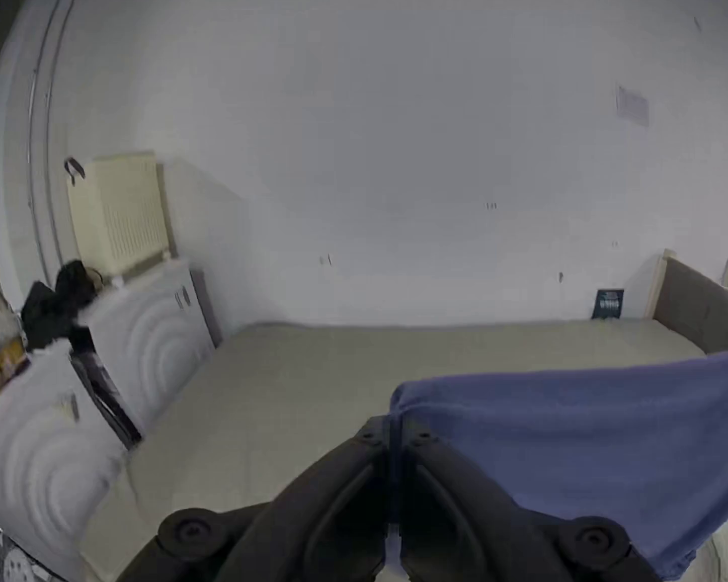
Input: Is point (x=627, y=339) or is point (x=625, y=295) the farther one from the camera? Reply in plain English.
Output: Farther: point (x=625, y=295)
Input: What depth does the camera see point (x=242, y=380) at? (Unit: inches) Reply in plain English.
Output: About 33.6 inches from the camera.
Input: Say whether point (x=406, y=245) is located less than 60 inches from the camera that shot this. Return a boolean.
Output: true
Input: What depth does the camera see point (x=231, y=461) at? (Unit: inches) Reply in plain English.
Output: Maybe 22.3 inches.
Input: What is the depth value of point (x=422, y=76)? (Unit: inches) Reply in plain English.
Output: It's 31.2 inches away.
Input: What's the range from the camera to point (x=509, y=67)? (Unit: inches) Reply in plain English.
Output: I'd estimate 28.2 inches.
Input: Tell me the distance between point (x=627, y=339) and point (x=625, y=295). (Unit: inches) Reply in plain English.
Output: Around 11.3 inches.
